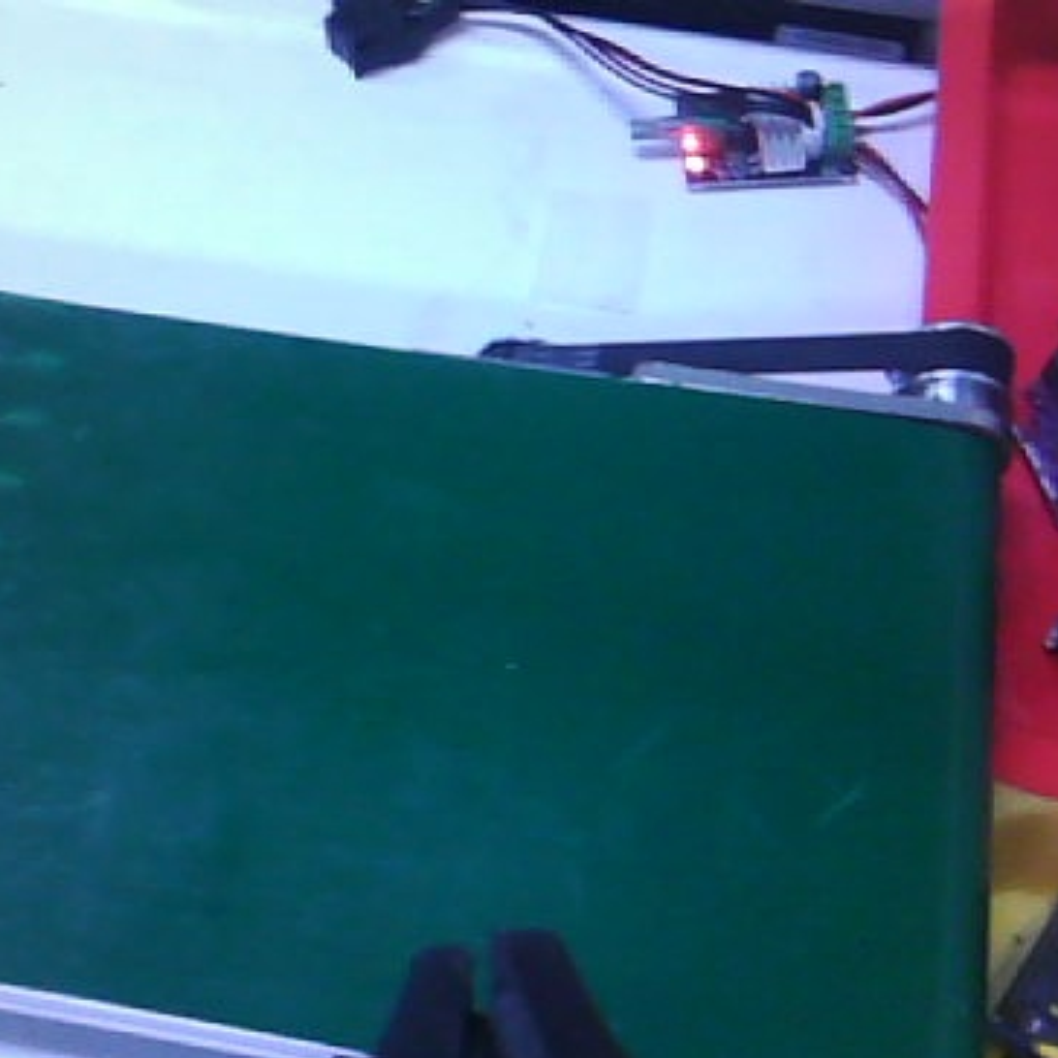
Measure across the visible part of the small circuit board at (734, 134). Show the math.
Physical span ≈ 6.2 cm
Endpoints: (635, 142), (852, 125)
Span in pixels = √((852 − 635)² + (142 − 125)²) = 218 px
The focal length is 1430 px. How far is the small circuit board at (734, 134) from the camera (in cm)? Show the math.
Distance = focal length × physical span ÷ span in pixels = 1430 × 6.2 ÷ 218 = 40.7 cm
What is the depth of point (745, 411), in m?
0.299
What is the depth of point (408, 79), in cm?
43.5
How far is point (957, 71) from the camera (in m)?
0.387
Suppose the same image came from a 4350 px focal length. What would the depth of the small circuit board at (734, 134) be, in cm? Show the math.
Distance = focal length × physical span ÷ span in pixels = 4350 × 6.2 ÷ 218 = 123.7 cm
